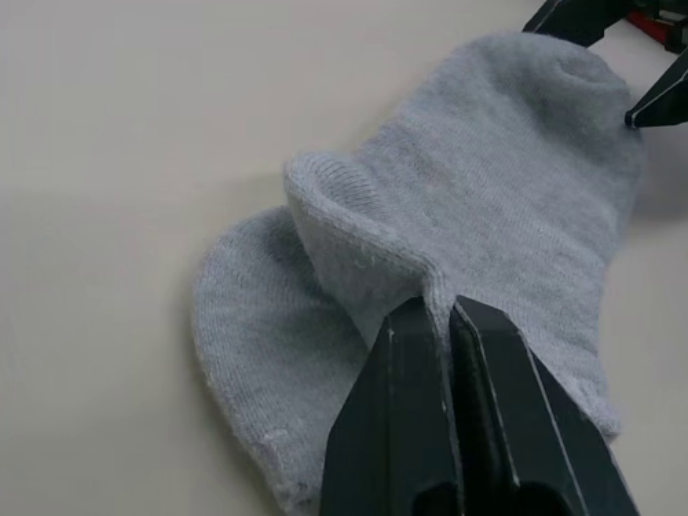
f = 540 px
Q: Which one is more in the foreground, the spot at pixel column 226, row 405 or the spot at pixel column 418, row 218?
A: The spot at pixel column 226, row 405.
Q: How far back from the lens is the spot at pixel column 584, row 59?
A: Around 7.7 inches.
Q: Estimate the camera's range to the spot at pixel column 494, row 398.
A: Around 2.5 inches.
Q: how far away is the spot at pixel column 230, row 434 from the camera in this shot
A: Around 3.8 inches.
Q: How far back from the lens is the spot at pixel column 560, row 392?
A: Around 2.6 inches.
Q: Find the depth of the spot at pixel column 465, row 256.
A: Around 5.6 inches.
